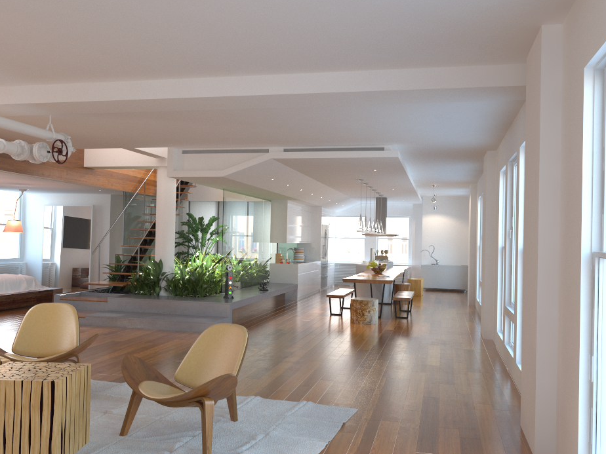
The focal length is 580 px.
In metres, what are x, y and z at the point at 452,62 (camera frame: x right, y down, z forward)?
(1.18, -1.30, 4.59)

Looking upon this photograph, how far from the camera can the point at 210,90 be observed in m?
5.19

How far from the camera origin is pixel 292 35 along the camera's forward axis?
407cm

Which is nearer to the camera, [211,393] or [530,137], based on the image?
[211,393]

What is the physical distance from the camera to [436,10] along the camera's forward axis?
140 inches

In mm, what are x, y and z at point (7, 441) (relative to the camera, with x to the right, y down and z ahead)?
(-1715, 1245, 3383)

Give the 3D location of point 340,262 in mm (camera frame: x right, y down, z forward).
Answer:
(1181, 1109, 18178)

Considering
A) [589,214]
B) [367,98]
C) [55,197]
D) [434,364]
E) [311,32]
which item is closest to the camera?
[589,214]

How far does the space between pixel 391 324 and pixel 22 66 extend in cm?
669

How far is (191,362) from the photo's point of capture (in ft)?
13.9

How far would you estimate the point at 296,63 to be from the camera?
4.73 metres

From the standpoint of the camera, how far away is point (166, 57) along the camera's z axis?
4641 millimetres

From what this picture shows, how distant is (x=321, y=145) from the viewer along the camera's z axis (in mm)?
8166

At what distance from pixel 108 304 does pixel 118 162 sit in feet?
8.15

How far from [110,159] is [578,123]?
8520mm

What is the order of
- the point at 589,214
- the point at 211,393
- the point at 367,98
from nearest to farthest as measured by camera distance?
the point at 589,214
the point at 211,393
the point at 367,98

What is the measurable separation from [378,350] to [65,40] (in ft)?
16.4

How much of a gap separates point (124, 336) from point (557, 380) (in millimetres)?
5903

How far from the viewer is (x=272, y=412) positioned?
4577 mm

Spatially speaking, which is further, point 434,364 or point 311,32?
point 434,364

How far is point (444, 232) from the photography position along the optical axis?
55.3ft

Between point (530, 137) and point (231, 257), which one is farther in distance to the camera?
point (231, 257)

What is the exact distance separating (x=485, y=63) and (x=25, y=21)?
3368mm
